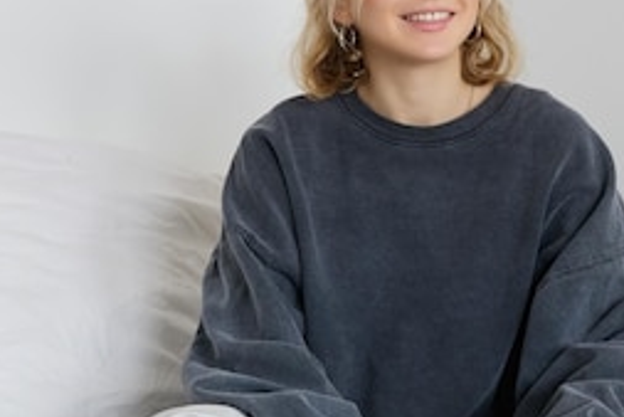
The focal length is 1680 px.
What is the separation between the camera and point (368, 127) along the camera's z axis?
5.49 ft

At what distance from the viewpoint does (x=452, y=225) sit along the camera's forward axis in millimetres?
1627

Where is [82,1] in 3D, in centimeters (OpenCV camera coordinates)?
(-29, -26, 219)

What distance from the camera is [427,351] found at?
1606 millimetres

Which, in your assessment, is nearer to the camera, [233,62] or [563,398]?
[563,398]

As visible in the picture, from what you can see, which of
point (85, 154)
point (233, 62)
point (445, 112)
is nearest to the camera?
point (445, 112)

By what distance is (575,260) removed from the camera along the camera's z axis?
1571 mm

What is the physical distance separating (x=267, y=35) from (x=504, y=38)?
725 millimetres

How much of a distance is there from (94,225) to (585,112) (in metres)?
0.61

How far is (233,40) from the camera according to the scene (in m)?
2.37

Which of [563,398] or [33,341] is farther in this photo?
[33,341]

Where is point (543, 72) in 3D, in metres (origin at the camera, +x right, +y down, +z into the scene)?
(0.29, -0.17, 2.11)

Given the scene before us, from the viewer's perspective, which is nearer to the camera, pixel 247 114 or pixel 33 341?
pixel 33 341

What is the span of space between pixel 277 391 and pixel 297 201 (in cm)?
23

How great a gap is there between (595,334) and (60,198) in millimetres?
664

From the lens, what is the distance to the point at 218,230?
1.99m

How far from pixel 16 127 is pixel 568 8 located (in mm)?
699

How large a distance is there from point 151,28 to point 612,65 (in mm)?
633

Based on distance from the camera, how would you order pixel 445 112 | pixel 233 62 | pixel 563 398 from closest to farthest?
pixel 563 398
pixel 445 112
pixel 233 62

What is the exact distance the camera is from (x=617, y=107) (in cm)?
200

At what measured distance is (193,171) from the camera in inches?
82.7

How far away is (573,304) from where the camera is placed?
155 cm

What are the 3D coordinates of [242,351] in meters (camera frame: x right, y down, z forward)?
(-0.06, 0.13, 1.53)
